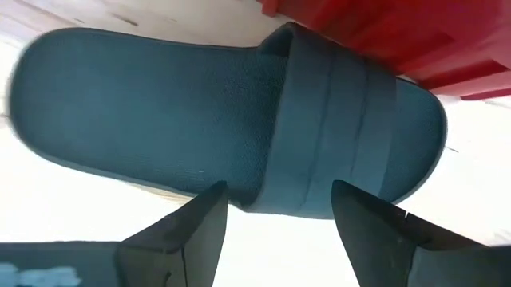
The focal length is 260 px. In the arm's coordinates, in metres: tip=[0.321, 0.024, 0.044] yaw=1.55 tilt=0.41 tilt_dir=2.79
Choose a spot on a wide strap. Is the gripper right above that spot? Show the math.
Wide strap: at (332, 136)
Going straight down, the gripper lands at: (277, 186)
Gap right in the picture ≈ 0.028 m
Gap up in the picture ≈ 0.024 m
Picture right, in the arm's axes = (cos(yaw), sin(yaw)) = (cos(1.55), sin(1.55)) = (0.021, 1.000)
Picture up, in the arm's axes = (-sin(yaw), cos(yaw)) = (-1.000, 0.021)
Move = gap right * picture right + gap up * picture up = 0.028 * (0.021, 1.000) + 0.024 * (-1.000, 0.021) = (-0.023, 0.029) m
Target = tip + move = (0.321, 0.024) + (-0.023, 0.029) = (0.298, 0.053) m
Distance to move = sqrt((-0.023)^2 + 0.029^2) = 0.037 m
Lined up (within 0.02 m)? 0.037 >= 0.02, so no
